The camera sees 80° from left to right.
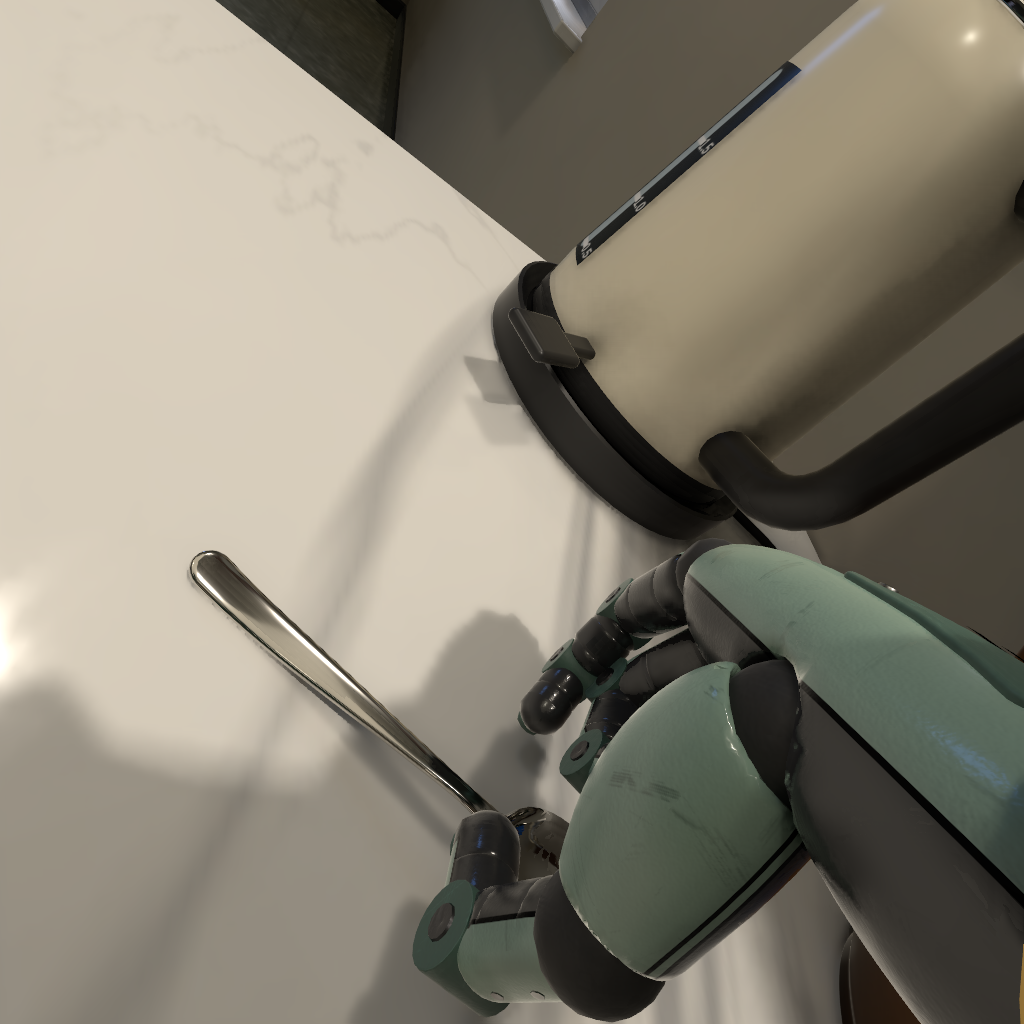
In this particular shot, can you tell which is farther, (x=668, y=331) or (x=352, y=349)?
(x=668, y=331)

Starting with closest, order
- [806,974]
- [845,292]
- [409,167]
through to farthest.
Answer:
1. [806,974]
2. [845,292]
3. [409,167]

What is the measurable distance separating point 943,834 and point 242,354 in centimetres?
19.5

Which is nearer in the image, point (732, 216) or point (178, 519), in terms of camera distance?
point (178, 519)

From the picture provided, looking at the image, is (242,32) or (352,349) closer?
(352,349)

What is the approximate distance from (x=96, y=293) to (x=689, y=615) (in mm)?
172

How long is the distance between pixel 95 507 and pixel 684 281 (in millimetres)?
221

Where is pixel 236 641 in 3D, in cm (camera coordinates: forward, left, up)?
(13.8, 6.3, -2.9)

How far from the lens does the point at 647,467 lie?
286mm

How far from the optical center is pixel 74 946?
3.75 inches

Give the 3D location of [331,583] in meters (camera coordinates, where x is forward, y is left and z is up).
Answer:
(0.163, 0.049, -0.019)

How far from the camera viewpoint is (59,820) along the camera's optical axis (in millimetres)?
102

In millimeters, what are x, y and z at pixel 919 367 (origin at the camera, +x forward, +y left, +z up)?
(471, -318, 113)

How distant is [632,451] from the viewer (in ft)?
0.924

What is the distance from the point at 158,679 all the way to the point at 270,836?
0.128ft

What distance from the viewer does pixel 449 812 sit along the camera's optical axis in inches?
5.91

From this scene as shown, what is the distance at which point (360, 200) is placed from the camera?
0.289 m

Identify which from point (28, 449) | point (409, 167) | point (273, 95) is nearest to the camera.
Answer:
point (28, 449)

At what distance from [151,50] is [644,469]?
267 millimetres

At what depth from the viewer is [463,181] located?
5.154ft

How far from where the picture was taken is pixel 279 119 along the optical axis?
0.279 meters

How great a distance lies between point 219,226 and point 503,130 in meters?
1.505

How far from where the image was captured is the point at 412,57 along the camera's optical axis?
9.639 ft
